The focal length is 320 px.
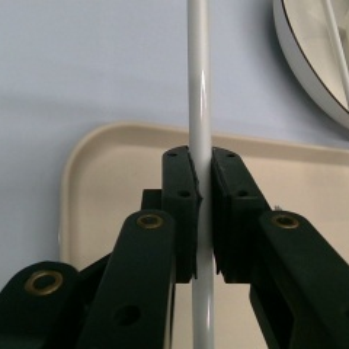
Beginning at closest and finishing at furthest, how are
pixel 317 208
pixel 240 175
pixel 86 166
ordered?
pixel 240 175
pixel 86 166
pixel 317 208

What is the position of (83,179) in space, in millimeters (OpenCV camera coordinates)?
(-41, 2, 143)

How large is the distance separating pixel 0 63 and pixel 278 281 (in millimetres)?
146

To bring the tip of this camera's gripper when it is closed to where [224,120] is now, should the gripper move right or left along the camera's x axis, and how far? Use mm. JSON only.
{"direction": "right", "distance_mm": 21}

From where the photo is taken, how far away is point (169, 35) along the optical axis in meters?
0.198

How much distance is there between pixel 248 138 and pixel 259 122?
0.125ft

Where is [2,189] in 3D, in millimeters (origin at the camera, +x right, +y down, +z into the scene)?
(-70, 6, 129)

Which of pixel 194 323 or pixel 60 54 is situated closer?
pixel 194 323

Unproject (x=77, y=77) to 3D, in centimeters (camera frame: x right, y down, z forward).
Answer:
(-4.9, -4.9, 16.0)

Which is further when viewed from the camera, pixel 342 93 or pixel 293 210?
pixel 342 93

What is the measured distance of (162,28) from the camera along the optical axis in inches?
7.75

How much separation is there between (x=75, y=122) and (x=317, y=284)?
0.426ft

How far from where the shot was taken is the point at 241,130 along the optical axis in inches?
8.04

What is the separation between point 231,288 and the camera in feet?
0.515

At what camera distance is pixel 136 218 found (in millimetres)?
74

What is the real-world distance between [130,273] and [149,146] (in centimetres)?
10.8

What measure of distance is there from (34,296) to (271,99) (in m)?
0.210

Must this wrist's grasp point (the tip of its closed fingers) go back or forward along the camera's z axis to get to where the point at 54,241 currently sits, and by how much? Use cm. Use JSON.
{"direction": "forward", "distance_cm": 2.1}

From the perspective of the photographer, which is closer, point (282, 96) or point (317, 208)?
point (317, 208)

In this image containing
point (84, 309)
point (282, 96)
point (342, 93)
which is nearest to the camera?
point (84, 309)

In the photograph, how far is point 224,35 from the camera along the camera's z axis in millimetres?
226

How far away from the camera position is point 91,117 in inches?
6.20

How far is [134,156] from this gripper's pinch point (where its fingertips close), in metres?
0.056

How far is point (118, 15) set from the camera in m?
0.183

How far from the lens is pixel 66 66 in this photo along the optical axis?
0.159 meters

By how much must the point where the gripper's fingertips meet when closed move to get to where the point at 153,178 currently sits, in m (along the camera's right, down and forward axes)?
(-0.021, 0.000, 0.046)

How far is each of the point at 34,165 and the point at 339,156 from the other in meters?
0.200
